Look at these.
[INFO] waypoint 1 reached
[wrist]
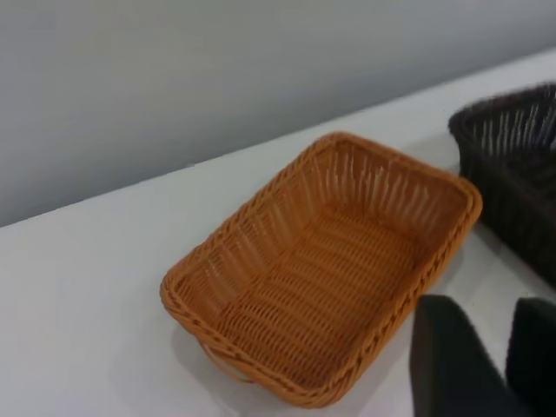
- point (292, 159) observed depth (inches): 28.7
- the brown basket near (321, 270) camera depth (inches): 23.8
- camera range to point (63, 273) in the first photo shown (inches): 25.3
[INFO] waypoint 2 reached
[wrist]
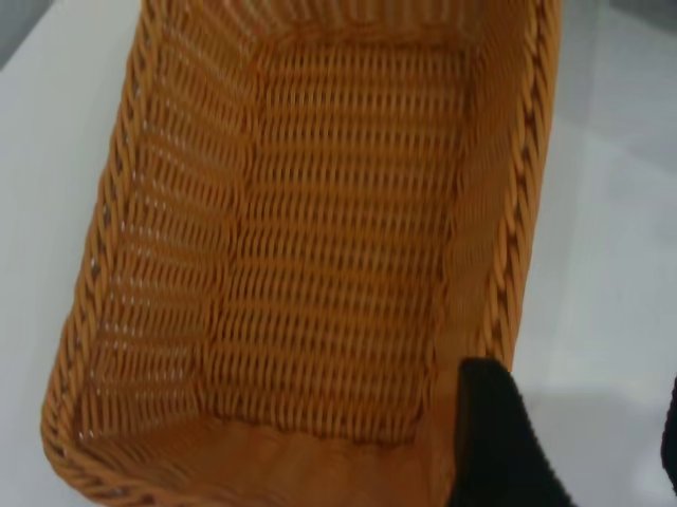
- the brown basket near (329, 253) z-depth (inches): 14.7
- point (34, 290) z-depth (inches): 17.7
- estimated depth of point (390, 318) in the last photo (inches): 14.3
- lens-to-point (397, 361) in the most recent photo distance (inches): 14.1
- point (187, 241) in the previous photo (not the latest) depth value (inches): 25.7
